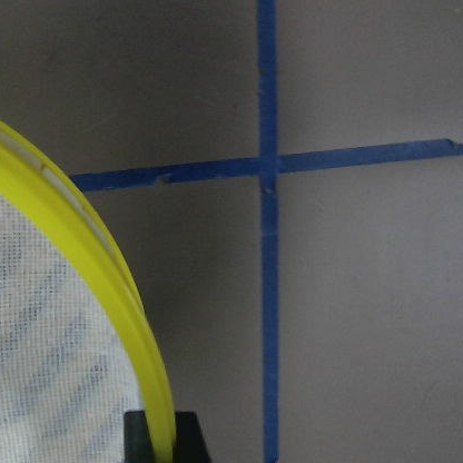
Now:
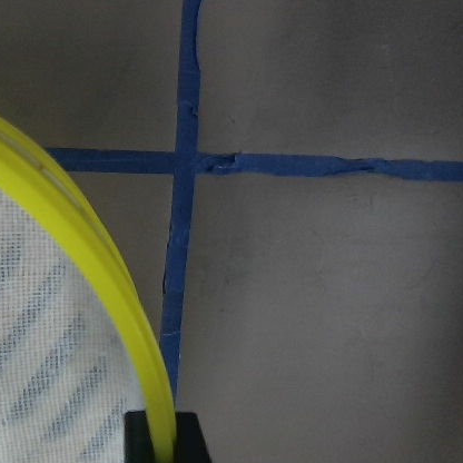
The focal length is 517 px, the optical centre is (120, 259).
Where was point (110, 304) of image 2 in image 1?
moved
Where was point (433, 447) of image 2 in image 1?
hidden
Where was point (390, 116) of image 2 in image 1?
hidden
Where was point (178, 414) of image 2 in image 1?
on the gripper
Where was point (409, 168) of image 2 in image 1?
hidden
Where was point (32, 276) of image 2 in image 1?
moved
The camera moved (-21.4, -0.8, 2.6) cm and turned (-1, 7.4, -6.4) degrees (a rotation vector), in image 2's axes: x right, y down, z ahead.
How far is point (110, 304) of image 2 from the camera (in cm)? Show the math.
Match in image 1: it moved, so can't triangulate
Depth by eye: about 12.4 cm
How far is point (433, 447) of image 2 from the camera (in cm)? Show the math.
Match in image 1: hidden, so can't triangulate
Depth by eye: about 29.6 cm
